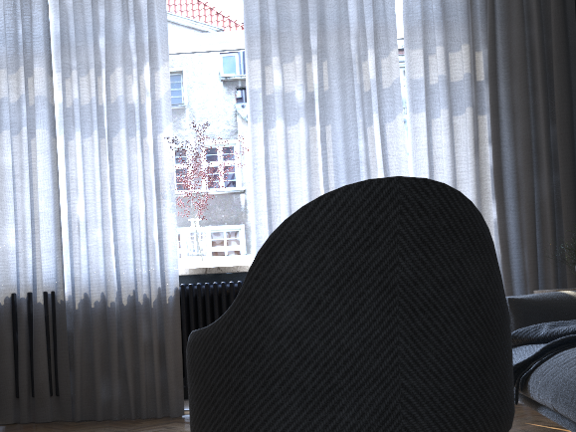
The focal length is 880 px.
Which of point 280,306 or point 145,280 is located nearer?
point 280,306

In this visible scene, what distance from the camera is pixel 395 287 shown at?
4.71 feet

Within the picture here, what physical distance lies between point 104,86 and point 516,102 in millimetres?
2299

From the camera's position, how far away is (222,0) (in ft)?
18.0

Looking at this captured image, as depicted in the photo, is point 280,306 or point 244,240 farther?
point 244,240

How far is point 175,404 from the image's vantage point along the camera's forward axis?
4.85 m

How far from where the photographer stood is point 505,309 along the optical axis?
1613mm

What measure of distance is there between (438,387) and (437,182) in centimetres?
34

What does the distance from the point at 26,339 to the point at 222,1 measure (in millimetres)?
2325

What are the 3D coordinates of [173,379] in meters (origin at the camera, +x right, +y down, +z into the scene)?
(-0.64, 0.91, 4.86)

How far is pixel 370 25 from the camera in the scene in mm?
5025

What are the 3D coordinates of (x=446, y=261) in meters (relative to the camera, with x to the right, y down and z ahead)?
(0.26, 0.08, 1.46)

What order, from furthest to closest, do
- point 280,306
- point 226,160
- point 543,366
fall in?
point 226,160
point 543,366
point 280,306

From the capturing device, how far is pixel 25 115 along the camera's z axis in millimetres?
5137

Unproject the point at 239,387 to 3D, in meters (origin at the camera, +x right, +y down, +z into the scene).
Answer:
(-0.08, 0.30, 1.51)

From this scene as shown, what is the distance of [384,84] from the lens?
4.92m

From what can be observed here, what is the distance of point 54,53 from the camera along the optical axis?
511 centimetres

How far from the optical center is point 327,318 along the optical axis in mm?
1437

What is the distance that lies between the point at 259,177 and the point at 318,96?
1.83 ft

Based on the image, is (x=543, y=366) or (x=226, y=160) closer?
(x=543, y=366)

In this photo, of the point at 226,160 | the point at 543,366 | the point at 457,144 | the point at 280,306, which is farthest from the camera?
the point at 226,160

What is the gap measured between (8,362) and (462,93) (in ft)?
9.68

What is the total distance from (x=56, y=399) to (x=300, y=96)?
2.21 m
